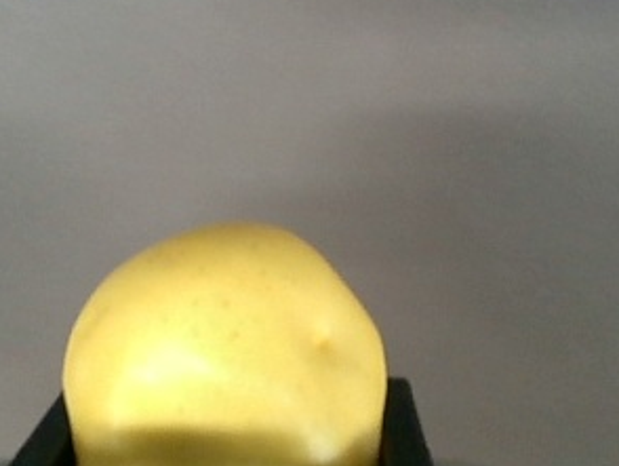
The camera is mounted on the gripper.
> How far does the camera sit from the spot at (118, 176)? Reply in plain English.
The distance from the camera to the spot at (118, 176) is 28.9 cm.
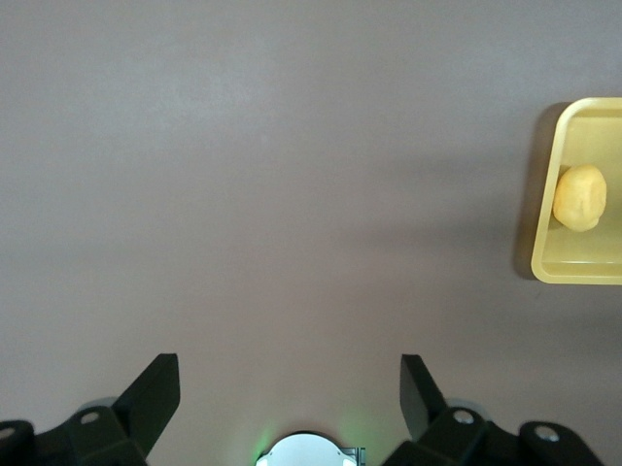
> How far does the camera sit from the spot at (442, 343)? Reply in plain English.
The distance from the camera to the spot at (442, 343) is 61.4 cm.
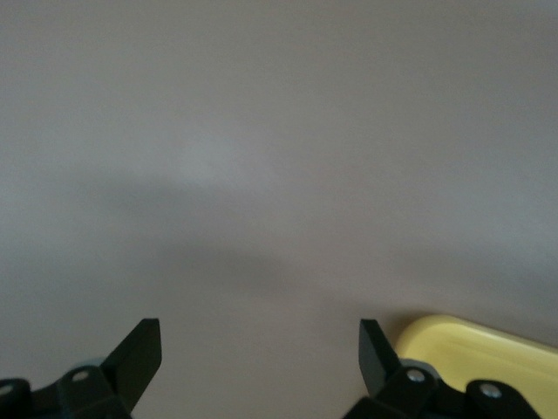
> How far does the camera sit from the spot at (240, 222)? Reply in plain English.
The distance from the camera to the spot at (240, 222) is 33.8 cm.
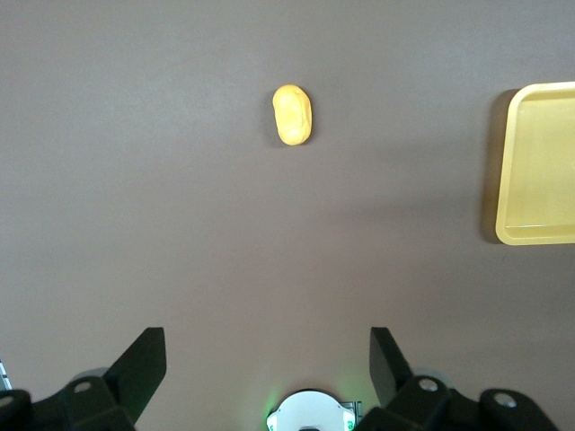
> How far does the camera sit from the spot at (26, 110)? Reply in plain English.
The distance from the camera to the spot at (26, 110) is 59.8 cm.
